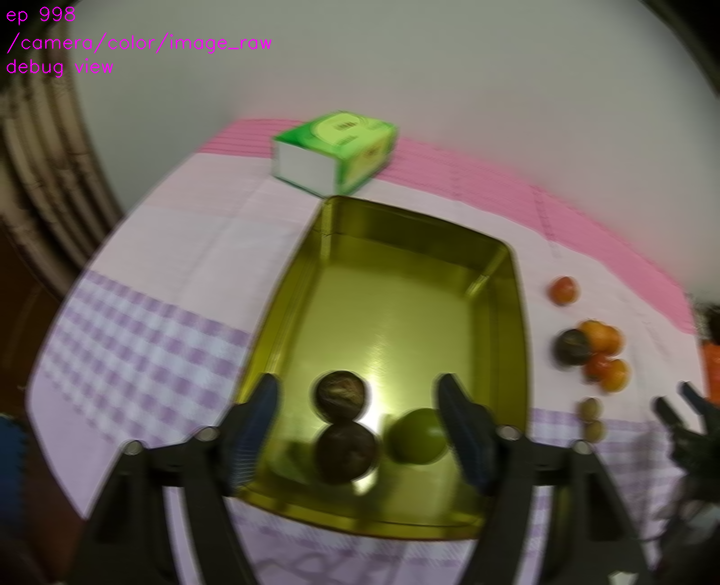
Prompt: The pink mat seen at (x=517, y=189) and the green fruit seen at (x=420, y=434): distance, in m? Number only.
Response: 0.418

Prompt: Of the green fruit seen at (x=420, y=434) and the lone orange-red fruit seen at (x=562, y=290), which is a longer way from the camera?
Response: lone orange-red fruit

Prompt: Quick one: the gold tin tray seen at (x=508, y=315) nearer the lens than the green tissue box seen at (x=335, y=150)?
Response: Yes.

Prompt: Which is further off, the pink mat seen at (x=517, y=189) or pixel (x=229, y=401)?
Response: pink mat seen at (x=517, y=189)

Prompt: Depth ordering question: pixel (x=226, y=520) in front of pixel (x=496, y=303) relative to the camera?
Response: Yes.

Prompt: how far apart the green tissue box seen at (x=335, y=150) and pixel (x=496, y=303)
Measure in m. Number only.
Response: 0.217

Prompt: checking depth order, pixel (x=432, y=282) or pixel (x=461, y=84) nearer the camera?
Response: pixel (x=432, y=282)

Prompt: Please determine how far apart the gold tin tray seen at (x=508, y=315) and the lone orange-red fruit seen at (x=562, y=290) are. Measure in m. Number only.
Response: 0.112

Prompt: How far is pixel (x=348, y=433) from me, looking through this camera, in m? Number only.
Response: 0.149

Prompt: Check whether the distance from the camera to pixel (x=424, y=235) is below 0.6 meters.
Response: Yes.

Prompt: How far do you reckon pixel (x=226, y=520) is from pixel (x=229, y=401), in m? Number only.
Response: 0.149

